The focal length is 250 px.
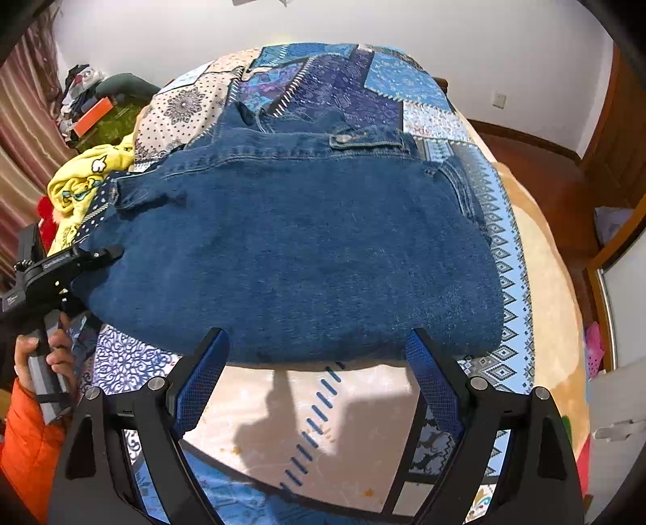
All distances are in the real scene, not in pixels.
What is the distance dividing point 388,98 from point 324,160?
0.307 meters

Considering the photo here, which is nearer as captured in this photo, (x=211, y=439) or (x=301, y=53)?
(x=211, y=439)

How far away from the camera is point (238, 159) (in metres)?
0.223

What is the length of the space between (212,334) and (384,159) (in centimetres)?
20.7

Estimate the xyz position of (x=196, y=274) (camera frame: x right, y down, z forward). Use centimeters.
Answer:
(-9.2, 0.6, 17.9)

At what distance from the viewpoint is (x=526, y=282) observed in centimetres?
15.3

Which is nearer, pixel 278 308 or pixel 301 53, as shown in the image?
pixel 278 308

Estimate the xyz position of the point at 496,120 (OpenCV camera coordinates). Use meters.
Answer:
(1.129, -0.911, 1.036)

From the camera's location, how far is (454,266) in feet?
0.483

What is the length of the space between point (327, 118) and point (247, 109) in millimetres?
109

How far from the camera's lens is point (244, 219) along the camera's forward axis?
19.8 centimetres

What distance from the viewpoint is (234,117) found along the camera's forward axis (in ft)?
0.863

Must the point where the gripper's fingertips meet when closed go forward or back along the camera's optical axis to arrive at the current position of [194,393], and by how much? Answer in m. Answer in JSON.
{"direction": "back", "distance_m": 0.058}

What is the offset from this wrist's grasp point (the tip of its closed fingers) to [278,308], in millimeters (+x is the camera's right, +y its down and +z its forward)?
(-24, -10, 28)

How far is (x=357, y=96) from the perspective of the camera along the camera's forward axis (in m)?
0.381

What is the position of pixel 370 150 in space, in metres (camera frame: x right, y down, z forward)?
(0.055, -0.115, 0.225)

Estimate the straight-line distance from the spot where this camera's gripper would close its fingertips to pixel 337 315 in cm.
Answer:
2.3

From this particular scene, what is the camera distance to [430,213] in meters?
0.174

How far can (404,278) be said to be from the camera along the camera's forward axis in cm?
15.2

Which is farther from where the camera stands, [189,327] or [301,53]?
[301,53]

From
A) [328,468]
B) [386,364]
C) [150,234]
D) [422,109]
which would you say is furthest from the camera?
[422,109]

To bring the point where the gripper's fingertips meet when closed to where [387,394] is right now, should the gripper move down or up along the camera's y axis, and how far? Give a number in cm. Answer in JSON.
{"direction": "down", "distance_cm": 4.9}

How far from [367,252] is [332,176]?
8.6 centimetres

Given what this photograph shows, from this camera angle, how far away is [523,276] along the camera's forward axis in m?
0.157

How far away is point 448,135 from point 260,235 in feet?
1.112

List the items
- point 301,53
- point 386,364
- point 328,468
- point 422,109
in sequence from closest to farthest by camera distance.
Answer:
1. point 328,468
2. point 386,364
3. point 422,109
4. point 301,53

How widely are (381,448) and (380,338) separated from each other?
0.077m
